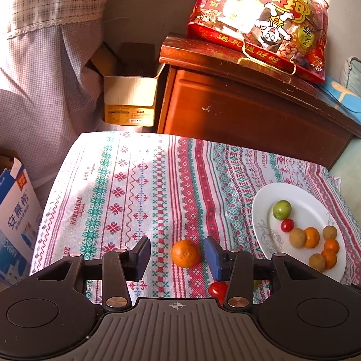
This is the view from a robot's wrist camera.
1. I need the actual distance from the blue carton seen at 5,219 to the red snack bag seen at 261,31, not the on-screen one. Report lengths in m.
0.726m
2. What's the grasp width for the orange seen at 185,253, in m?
0.032m
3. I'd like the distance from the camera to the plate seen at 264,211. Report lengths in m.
0.295m
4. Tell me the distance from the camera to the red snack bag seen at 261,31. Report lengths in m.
0.362m
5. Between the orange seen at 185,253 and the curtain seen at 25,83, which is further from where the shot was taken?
the curtain
